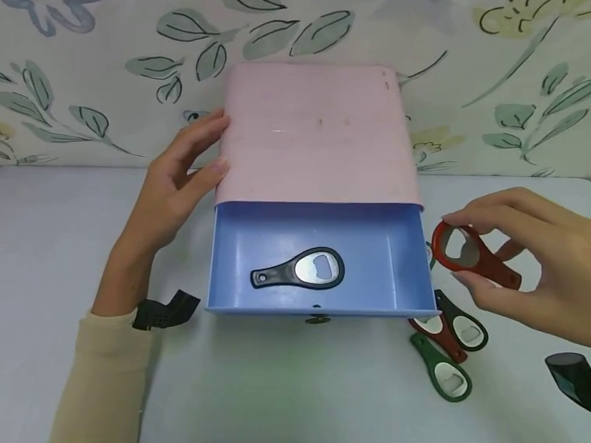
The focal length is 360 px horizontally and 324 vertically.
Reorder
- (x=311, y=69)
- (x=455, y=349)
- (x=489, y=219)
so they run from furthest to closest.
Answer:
(x=455, y=349), (x=311, y=69), (x=489, y=219)

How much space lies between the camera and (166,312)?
0.37 metres

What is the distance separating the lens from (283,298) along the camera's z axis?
34.6 cm

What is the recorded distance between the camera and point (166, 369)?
45.4 cm

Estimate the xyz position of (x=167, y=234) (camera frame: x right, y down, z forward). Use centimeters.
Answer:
(-12.1, 1.4, 33.7)

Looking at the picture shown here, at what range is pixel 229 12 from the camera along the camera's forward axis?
32.7 centimetres

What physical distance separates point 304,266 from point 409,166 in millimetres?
151

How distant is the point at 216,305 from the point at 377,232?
0.18 metres

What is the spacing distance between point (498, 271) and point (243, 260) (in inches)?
8.80

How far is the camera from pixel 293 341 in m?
0.48

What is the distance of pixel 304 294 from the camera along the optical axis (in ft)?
1.16

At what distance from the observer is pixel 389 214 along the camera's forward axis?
38.2 cm

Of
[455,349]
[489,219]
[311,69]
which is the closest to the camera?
[489,219]

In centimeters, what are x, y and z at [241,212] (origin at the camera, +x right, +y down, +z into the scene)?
(-5.5, -1.1, 36.8)

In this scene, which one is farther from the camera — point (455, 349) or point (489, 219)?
point (455, 349)

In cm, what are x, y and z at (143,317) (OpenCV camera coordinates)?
(-15.3, 10.8, 36.5)

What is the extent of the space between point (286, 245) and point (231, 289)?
73mm

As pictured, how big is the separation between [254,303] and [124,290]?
128 millimetres

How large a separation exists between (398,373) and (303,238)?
0.812ft

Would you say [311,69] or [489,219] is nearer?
[489,219]

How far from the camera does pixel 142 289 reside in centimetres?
37.2

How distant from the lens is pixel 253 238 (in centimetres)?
36.5
